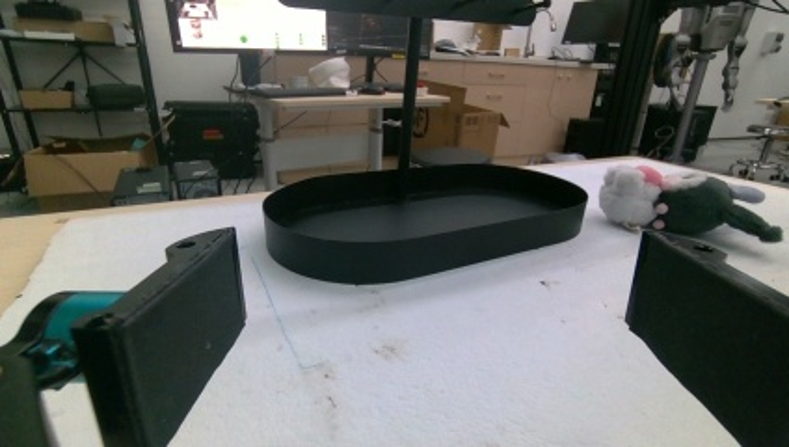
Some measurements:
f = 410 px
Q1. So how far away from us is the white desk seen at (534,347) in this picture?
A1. Maybe 21.1 cm.

